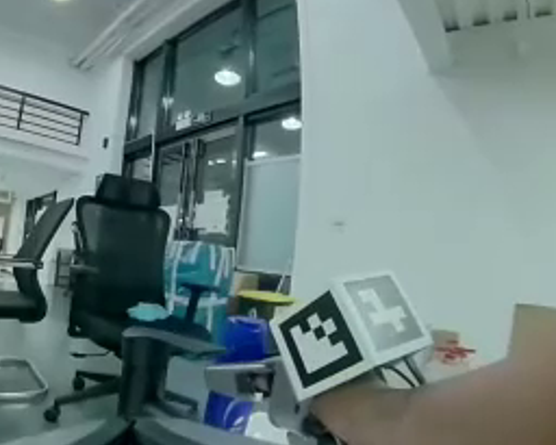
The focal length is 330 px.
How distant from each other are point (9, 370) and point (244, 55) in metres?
4.162

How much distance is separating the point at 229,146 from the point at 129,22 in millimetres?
2845

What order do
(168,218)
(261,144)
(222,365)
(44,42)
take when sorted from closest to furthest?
(222,365) → (168,218) → (261,144) → (44,42)

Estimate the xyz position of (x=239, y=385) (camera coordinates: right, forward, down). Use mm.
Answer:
(-25, 272, 140)

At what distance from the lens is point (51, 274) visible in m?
4.624

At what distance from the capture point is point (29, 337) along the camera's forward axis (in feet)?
5.919

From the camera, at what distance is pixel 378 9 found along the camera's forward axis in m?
2.896

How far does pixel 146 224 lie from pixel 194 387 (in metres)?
0.986

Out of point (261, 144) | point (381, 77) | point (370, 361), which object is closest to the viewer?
point (370, 361)

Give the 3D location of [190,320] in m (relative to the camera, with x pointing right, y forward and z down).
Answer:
(-0.369, 1.407, 0.437)

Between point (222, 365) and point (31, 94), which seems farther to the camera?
point (31, 94)

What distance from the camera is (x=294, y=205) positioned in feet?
11.372

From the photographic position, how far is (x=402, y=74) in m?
2.746

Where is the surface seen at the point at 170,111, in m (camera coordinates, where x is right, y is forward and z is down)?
(-1.489, 4.723, -1.698)

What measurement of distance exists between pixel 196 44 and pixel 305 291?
12.863 feet

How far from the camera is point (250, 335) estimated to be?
1.133 ft

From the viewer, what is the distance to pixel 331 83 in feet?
10.051

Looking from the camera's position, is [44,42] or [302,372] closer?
[302,372]

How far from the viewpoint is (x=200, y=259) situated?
7.546 ft

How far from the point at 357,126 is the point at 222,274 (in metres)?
1.634

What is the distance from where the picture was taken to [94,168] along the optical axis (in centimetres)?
495.0

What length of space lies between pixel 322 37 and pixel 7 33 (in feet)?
17.023
